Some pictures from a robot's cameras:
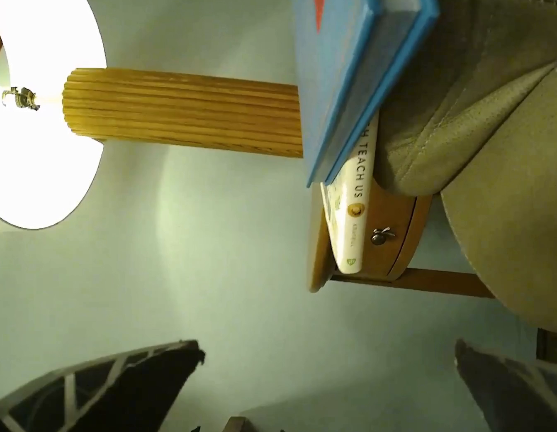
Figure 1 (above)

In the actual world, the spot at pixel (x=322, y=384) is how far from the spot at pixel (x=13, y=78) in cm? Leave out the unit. 102.4
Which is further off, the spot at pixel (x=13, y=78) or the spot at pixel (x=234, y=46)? spot at pixel (x=234, y=46)
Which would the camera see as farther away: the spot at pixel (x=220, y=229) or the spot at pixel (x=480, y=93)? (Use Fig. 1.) spot at pixel (x=220, y=229)
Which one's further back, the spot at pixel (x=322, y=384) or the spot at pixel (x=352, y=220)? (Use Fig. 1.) spot at pixel (x=322, y=384)
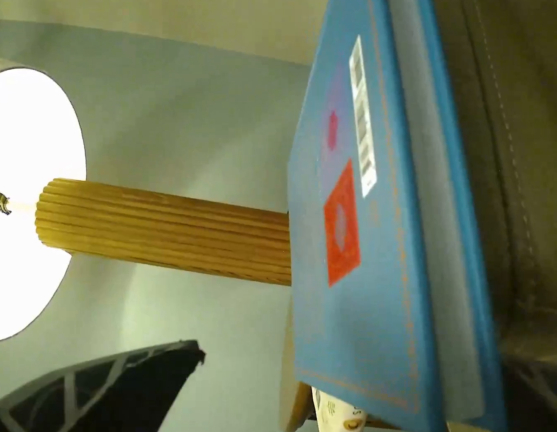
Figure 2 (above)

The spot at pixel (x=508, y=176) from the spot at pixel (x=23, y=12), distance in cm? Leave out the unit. 171.5
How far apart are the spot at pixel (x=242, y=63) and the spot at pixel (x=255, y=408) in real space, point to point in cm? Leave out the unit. 106.1
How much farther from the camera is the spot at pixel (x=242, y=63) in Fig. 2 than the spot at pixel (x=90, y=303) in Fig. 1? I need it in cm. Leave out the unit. 39.9
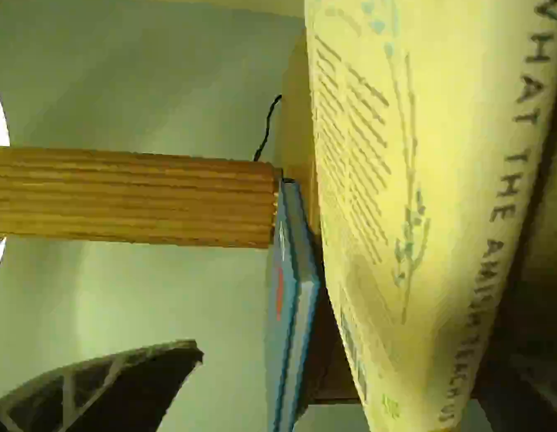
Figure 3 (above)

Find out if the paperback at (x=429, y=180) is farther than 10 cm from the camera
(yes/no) no
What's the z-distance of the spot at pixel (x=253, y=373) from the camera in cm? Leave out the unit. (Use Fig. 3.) 79.7
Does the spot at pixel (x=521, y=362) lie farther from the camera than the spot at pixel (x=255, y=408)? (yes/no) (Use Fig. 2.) no
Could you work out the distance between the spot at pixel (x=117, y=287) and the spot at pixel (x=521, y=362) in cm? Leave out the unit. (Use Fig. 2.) 101.6
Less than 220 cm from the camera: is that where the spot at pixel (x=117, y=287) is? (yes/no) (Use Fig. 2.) yes
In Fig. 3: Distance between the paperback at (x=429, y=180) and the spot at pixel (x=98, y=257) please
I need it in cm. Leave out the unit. 89.2
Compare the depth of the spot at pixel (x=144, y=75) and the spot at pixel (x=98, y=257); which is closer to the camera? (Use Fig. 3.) spot at pixel (x=98, y=257)
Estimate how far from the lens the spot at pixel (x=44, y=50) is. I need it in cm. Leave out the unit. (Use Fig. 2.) 132.1
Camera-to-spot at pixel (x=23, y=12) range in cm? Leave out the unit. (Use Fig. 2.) 134.6
